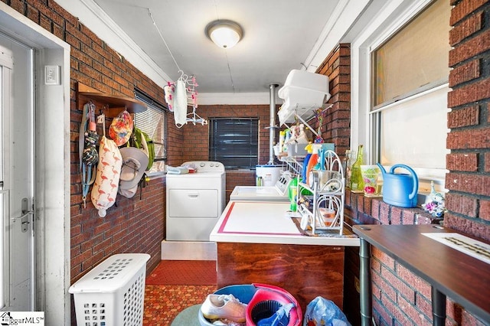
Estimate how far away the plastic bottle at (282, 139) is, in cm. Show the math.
Edge pixels: (282, 130), (281, 152)
Physical size ~ 24.2 cm
Size in the image = sqrt((282 - 281)**2 + (152 - 130)**2) = 22 px
Focal length ~ 230 px
Depth = focal length * physical size / size in the image = 230 * 24.2 / 22 = 253.0 cm
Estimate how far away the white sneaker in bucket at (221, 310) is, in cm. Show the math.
Edge pixels: (201, 305), (246, 310)
Physical size ~ 22.4 cm
Size in the image = sqrt((246 - 201)**2 + (310 - 305)**2) = 45 px
Depth = focal length * physical size / size in the image = 230 * 22.4 / 45 = 114.5 cm
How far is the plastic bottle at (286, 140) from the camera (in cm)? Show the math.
Edge pixels: (285, 129), (286, 151)
Physical size ~ 22.5 cm
Size in the image = sqrt((286 - 285)**2 + (151 - 129)**2) = 22 px
Depth = focal length * physical size / size in the image = 230 * 22.5 / 22 = 235.2 cm
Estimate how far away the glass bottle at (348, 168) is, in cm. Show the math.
Edge pixels: (352, 150), (345, 186)
Physical size ~ 27.8 cm
Size in the image = sqrt((352 - 345)**2 + (186 - 150)**2) = 37 px
Depth = focal length * physical size / size in the image = 230 * 27.8 / 37 = 172.8 cm
